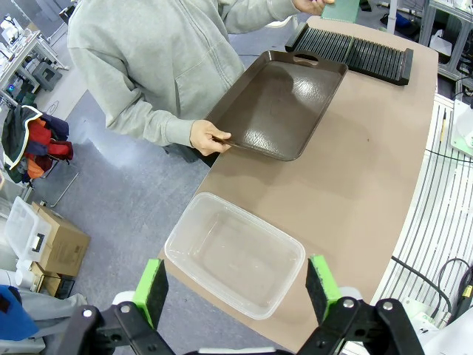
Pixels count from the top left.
Question: Is the width of the box above 120 mm?
Options: No | Yes
Answer: Yes

